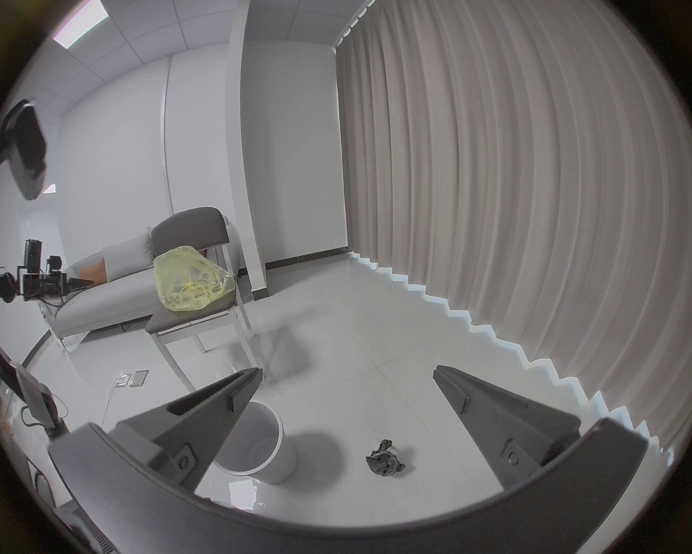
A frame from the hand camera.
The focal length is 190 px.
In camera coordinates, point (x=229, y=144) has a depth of 1037 millimeters.
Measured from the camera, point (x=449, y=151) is 900 millimeters away.
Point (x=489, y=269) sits 836 millimeters from the camera.
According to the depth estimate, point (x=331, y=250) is 2463 millimeters from the camera.
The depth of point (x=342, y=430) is 568 millimeters.
